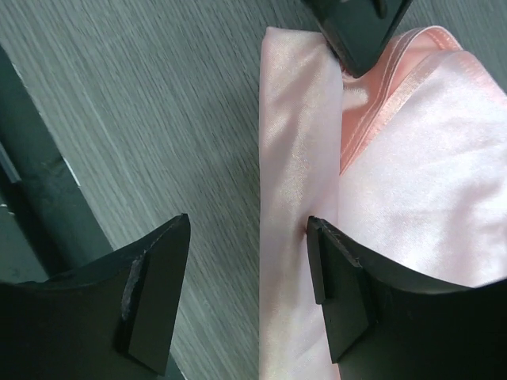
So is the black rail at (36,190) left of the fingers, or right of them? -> Left!
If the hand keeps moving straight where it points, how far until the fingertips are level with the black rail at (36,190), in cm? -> Around 3.9 cm forward.
